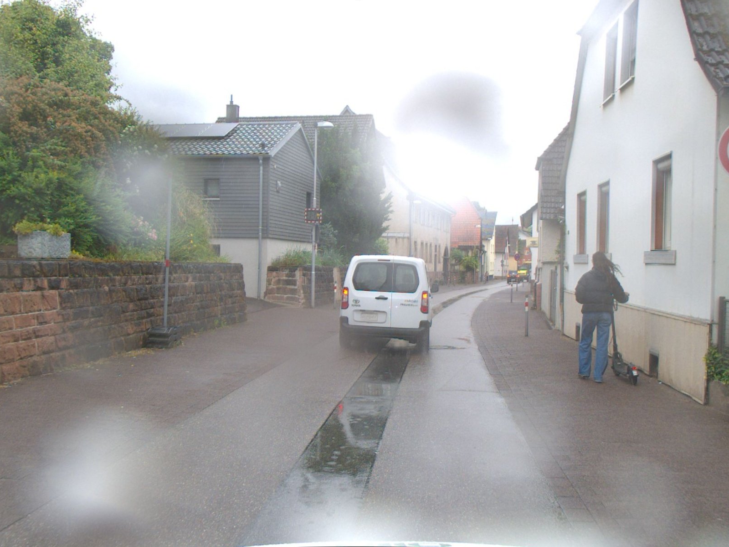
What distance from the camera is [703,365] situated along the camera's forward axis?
340 inches

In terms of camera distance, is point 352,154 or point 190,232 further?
point 352,154

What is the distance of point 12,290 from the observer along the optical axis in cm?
889

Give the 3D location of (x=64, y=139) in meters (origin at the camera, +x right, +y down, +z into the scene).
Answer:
(-5.75, -2.44, 13.98)

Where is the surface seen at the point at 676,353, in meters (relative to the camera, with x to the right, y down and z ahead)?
(4.05, 0.99, 9.60)

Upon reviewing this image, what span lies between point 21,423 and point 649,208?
29.4 feet

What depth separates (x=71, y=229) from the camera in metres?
11.8

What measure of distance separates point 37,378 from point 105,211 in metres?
4.03

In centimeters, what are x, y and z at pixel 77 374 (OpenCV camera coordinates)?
(-396, 132, 1010)

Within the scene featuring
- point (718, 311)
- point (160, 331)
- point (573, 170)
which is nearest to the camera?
point (718, 311)

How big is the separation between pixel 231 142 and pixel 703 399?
21913 mm

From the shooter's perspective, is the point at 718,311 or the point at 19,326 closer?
the point at 718,311

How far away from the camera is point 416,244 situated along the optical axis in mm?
58699

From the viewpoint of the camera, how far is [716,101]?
8528 millimetres

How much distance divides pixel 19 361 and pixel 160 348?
3.98 m

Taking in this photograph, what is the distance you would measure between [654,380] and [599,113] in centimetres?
613

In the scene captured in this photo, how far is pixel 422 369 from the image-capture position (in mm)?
11874

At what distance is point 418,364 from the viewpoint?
13.7 meters

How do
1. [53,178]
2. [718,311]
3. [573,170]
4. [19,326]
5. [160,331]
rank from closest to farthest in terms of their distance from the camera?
[718,311] < [19,326] < [53,178] < [160,331] < [573,170]

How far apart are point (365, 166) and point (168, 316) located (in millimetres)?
22118

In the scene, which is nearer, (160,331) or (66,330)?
(66,330)

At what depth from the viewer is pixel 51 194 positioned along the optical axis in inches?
463

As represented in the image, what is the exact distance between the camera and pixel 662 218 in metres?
10.8
